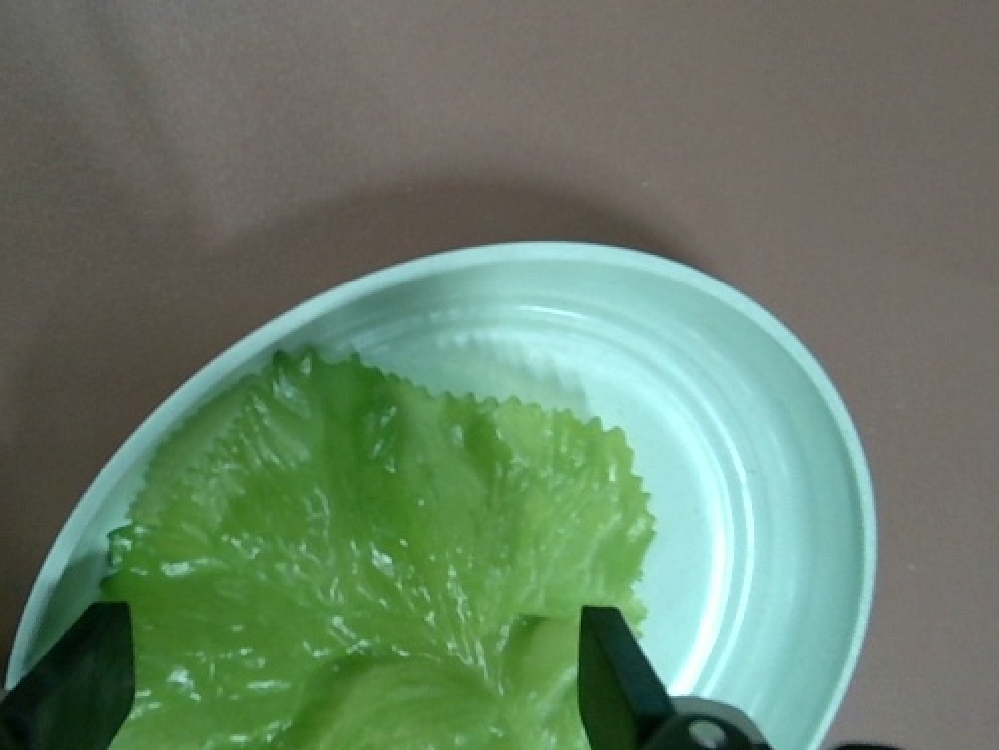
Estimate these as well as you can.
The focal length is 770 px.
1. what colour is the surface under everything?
it's a greyish brown.
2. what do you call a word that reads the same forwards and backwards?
it's called a palindrome.
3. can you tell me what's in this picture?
a gripper is over a green lettuce leaf lying in a pale mint dish on a brownish surface.
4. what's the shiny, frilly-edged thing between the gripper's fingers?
a lettuce leaf
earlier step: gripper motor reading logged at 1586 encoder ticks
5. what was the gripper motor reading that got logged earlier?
it was 1586 encoder ticks.
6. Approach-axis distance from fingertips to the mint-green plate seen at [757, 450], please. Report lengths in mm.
24
